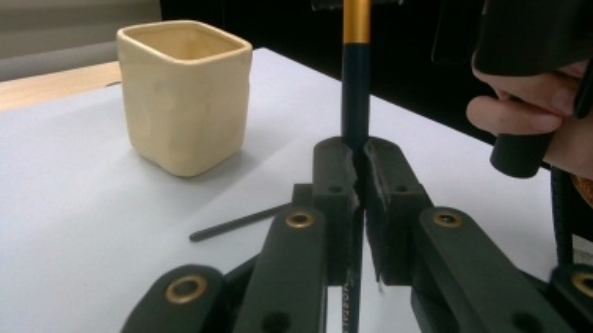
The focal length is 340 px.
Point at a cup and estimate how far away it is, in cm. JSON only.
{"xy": [160, 57], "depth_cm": 23.3}
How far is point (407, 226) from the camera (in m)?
0.07
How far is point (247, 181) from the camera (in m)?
0.31
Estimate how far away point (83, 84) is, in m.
0.42
